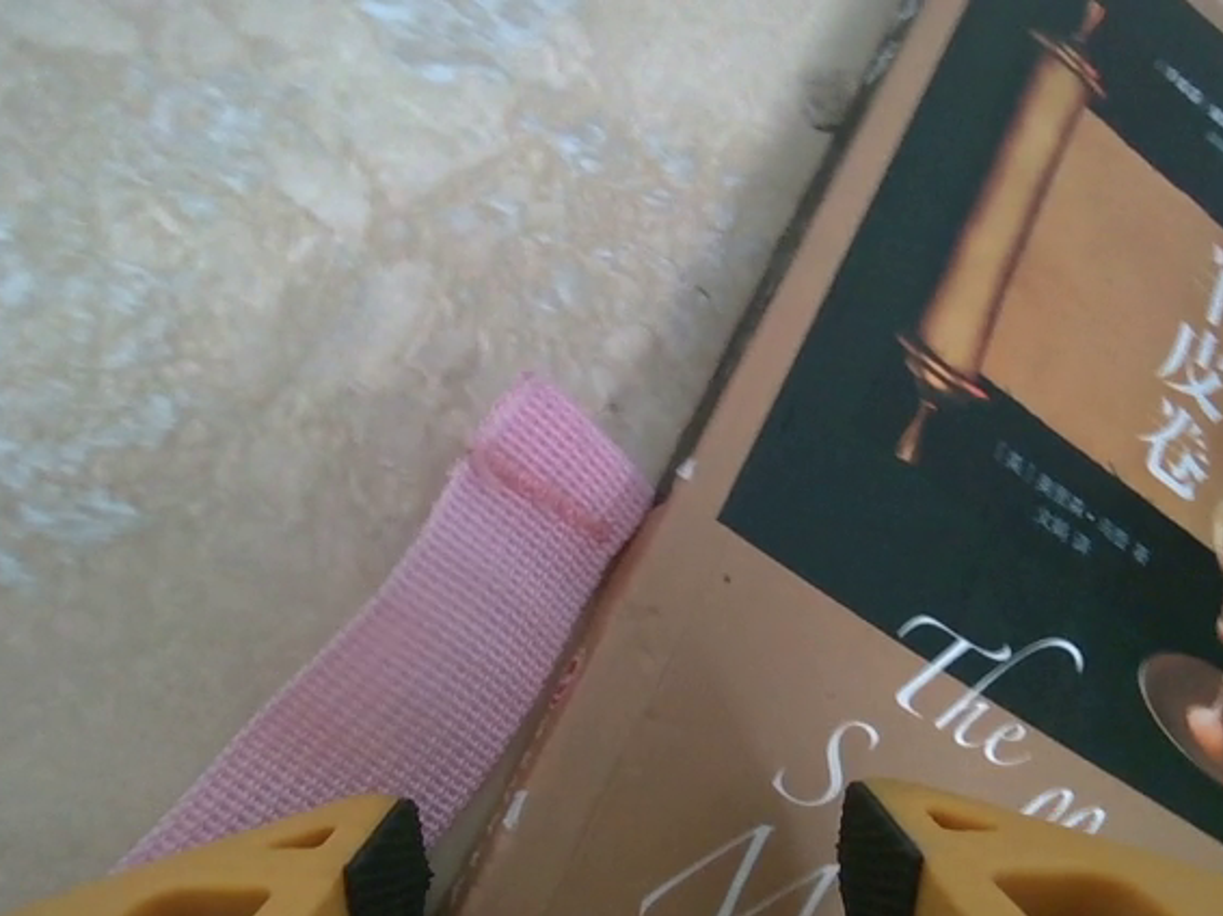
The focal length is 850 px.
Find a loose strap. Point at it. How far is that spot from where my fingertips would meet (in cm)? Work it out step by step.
Where the fingertips would meet: pixel (622, 820), depth ≈ 9.4 cm
Loose strap: pixel (474, 627), depth ≈ 10.4 cm
Ahead = object depth − fingertip depth = 10.4 − 9.4 = 1.0 cm
Right of the fingertips ≈ -1.8 cm
Down from the fingertips ≈ -2.0 cm
Straight-line distance = √(ahead² + right² + down²) = √(1.0² + (-1.8)² + (-2.0)²) = 2.9 cm
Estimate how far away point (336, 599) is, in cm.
9.8
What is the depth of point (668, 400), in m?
0.120
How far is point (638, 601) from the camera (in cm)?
9.8
